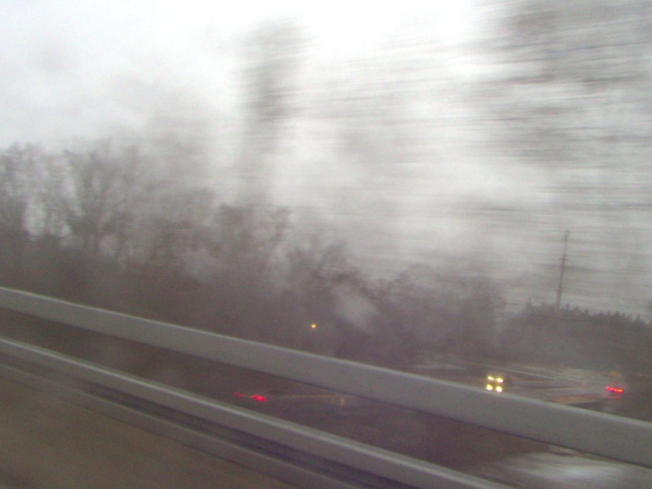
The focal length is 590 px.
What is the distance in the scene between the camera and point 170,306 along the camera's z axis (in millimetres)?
9784

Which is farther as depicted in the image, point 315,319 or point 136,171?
point 136,171

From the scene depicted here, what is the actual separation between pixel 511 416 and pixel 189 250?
6.01 m

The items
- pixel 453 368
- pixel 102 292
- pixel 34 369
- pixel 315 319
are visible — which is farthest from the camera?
pixel 102 292

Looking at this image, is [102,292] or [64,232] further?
[64,232]

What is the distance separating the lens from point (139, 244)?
9811 mm

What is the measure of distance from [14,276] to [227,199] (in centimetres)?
437

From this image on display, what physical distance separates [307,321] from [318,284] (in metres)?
0.88

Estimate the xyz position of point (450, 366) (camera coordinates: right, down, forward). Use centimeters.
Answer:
(136, 127, 631)

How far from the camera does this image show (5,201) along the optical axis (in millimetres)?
15293

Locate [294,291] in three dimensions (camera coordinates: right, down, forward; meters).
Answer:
(-0.44, 0.64, 8.33)

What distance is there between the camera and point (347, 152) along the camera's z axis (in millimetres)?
7804

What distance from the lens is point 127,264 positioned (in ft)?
31.8

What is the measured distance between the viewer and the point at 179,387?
8097 mm

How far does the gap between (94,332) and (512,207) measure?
5.09 m

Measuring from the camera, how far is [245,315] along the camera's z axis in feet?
26.1

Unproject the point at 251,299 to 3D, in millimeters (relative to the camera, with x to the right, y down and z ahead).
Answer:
(-982, 710, 7938)

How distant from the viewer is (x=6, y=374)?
5.21 m

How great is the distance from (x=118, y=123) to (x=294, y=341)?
28.9ft

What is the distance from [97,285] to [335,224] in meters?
4.91

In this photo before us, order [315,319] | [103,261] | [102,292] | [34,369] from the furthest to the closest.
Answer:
[103,261] → [102,292] → [315,319] → [34,369]

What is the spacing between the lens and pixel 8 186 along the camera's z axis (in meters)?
15.5

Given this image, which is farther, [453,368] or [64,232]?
[64,232]
